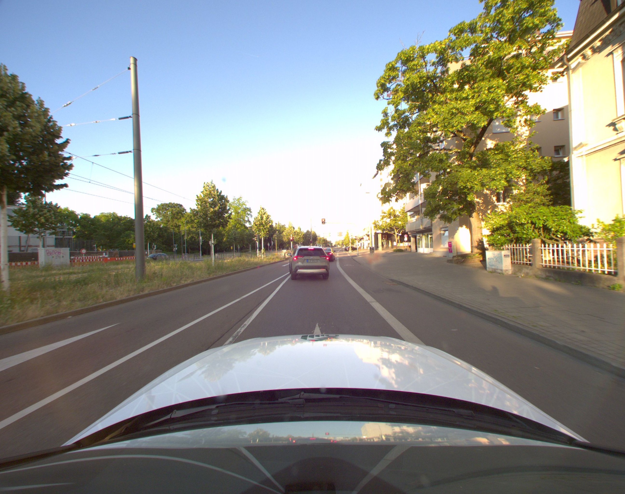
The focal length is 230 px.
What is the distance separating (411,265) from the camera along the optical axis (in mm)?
16033

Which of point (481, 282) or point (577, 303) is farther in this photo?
point (481, 282)

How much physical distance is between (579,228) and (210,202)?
59.2 ft

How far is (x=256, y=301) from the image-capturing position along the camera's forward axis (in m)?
6.83

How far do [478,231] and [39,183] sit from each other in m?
20.2

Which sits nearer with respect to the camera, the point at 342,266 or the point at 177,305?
the point at 177,305

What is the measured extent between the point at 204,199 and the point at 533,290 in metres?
16.7

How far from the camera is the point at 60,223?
18.7 meters

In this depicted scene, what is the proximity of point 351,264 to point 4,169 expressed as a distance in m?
19.0

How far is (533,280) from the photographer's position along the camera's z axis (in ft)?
26.1

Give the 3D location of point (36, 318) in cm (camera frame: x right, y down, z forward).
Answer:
(-601, 153, 501)

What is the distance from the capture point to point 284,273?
14533mm

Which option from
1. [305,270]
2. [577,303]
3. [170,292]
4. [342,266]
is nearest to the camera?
[577,303]

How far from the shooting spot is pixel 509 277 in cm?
887

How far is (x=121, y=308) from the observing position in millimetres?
6108

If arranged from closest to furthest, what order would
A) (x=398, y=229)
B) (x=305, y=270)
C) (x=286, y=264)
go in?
(x=305, y=270), (x=286, y=264), (x=398, y=229)

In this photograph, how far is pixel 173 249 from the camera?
7293 cm

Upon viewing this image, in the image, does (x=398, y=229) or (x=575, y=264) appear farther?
(x=398, y=229)

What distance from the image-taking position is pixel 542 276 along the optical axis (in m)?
8.21

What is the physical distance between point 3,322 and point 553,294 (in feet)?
40.9

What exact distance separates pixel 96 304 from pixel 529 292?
38.4ft

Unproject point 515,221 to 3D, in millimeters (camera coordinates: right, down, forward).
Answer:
(7466, -912, 8780)

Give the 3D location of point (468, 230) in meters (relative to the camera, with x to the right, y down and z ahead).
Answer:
(11.80, -1.12, 18.16)
